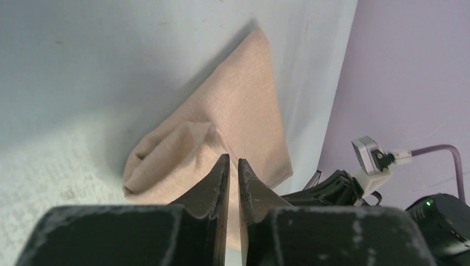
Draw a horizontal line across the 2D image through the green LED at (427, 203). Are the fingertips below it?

no

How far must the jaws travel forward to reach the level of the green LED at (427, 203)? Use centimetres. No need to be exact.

3 cm

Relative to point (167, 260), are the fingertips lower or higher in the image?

higher

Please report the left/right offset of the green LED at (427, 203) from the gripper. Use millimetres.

219 mm to the right

